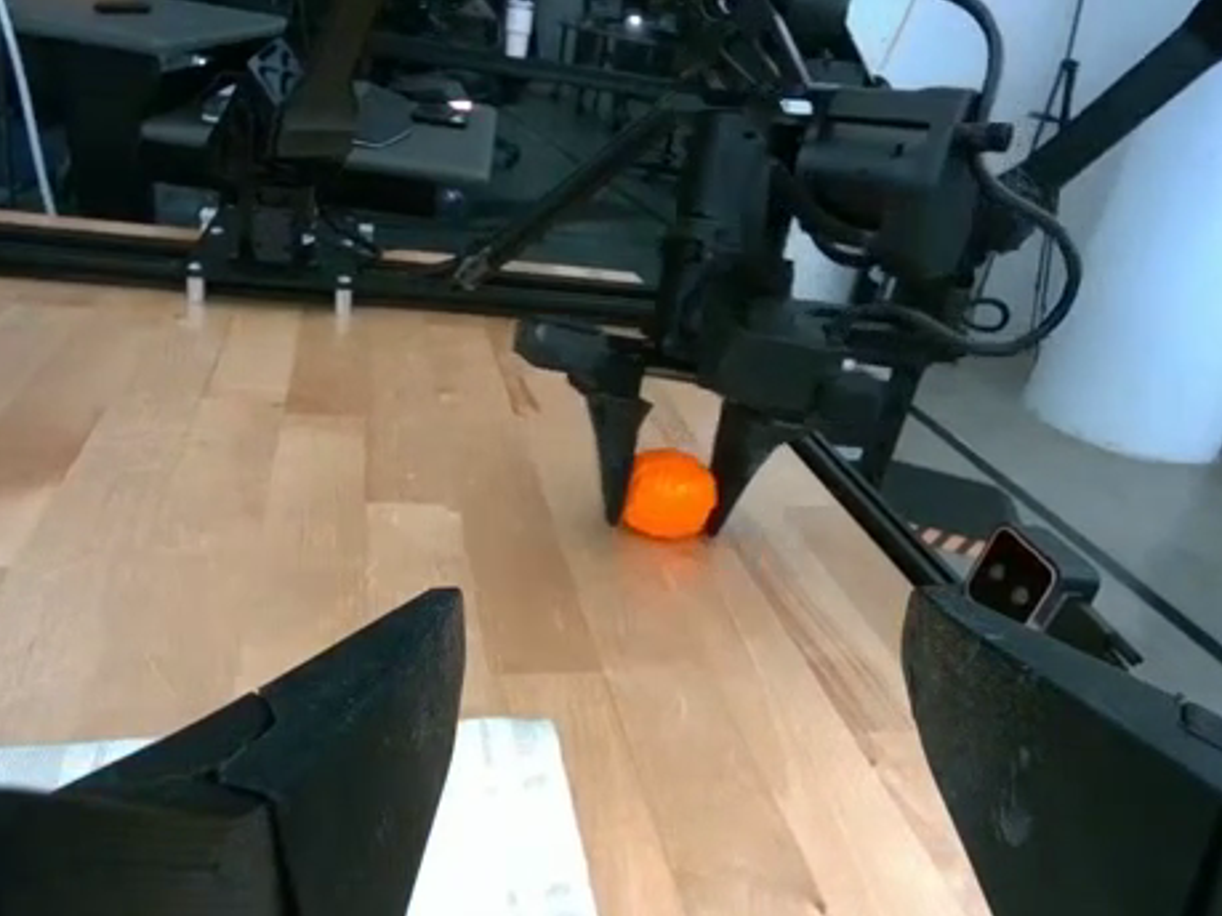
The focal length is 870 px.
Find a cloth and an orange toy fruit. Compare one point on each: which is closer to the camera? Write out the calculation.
Cloth: at (504, 877), depth ≈ 25.4 cm
Orange toy fruit: at (672, 488), depth ≈ 44.0 cm
Comparison: 25.4 < 44.0
Closer to the camera: cloth
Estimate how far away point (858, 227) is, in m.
0.374
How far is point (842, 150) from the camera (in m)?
0.362
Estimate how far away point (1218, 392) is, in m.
3.141
